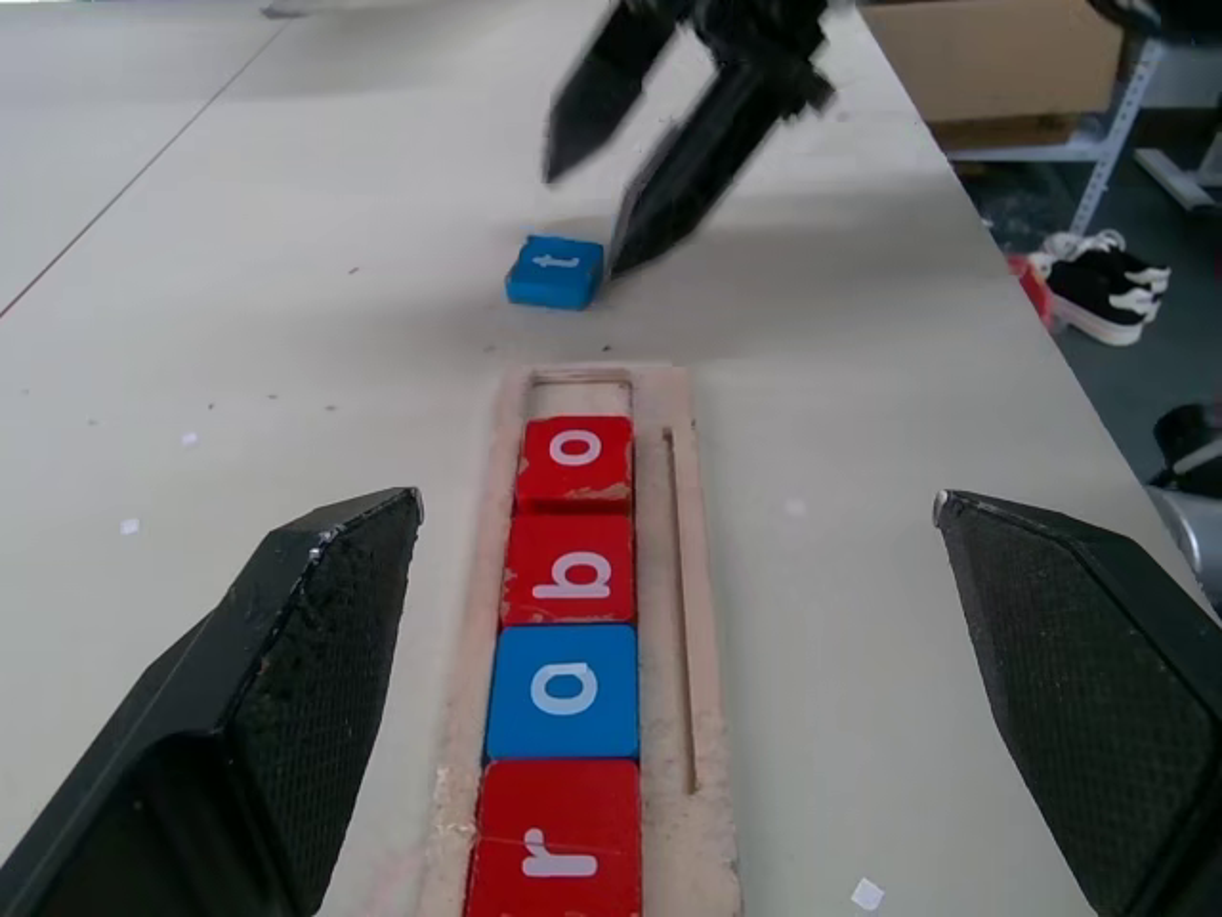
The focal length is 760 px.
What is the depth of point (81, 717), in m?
0.163
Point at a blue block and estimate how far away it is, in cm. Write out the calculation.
Location: (562, 677)
Endpoints: (490, 692), (635, 690)
Size in pixels = √((635 - 490)² + (692 - 690)²) = 145 px
Real size ≈ 3.1 cm
Distance from the camera = focal length · real size / size in pixels = 760 · 3.1 / 145 = 16.2 cm
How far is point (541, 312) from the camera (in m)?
0.266
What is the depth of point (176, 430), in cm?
22.6
